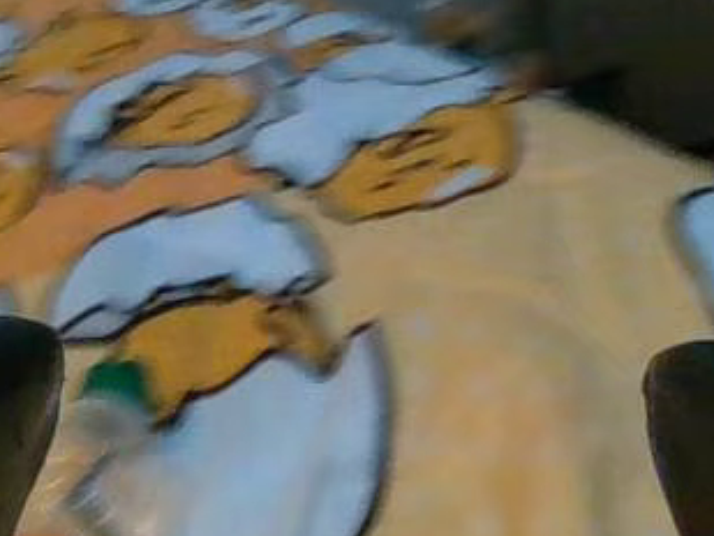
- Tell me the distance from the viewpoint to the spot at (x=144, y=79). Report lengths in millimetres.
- ~694 millimetres.
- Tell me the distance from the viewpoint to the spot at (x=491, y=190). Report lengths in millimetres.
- ~481 millimetres.
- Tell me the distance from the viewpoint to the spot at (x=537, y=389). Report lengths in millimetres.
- ~355 millimetres.
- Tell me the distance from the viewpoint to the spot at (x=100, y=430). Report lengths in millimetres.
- ~366 millimetres.
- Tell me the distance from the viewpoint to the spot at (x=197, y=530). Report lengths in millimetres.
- ~323 millimetres.
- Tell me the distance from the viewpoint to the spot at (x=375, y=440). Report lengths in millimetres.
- ~348 millimetres.
